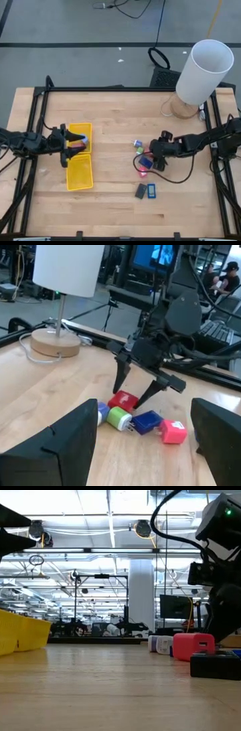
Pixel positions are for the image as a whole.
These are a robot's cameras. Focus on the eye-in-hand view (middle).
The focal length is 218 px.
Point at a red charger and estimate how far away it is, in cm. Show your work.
Position in the image: (123, 400)
Edges: (113, 397), (133, 407)
Size in the image = √((133 − 113)² + (407 − 397)²) = 22 px
Actual size ≈ 4.5 cm
Depth = focal length × actual size / size in the image = 218 × 4.5 / 22 = 44.6 cm
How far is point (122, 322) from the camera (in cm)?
376.8
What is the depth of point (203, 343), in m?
0.90
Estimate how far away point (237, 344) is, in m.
0.64
